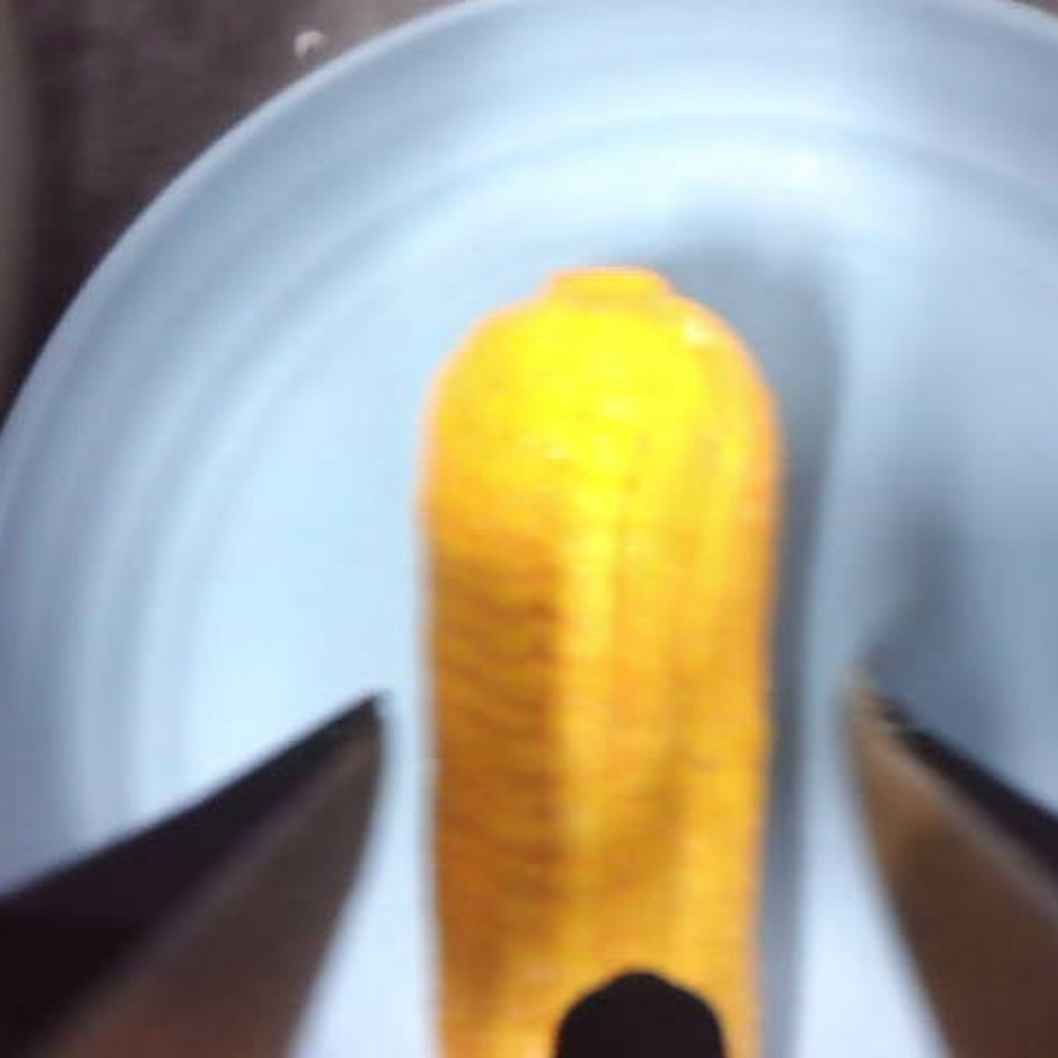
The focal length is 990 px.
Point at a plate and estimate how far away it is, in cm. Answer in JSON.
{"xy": [1010, 265], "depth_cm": 13.3}
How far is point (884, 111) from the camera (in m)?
0.13
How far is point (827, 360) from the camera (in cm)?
14.1
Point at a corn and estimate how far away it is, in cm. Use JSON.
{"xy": [598, 501], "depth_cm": 10.8}
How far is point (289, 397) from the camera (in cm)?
15.6
